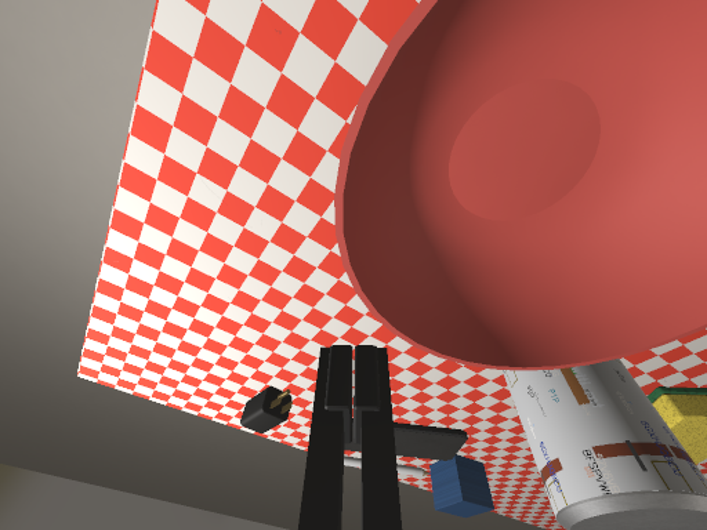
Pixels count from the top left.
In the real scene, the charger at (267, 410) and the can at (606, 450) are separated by 25.7cm, point to point.
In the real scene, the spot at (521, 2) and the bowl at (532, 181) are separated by 8.3cm, point to point.
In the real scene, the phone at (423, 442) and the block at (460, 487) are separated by 7.1cm, point to point.
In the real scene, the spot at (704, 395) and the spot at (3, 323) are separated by 243.1cm, point to point.
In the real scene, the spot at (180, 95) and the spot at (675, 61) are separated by 21.3cm, point to point.
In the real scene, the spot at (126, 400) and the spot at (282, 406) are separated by 229.7cm, point to point.
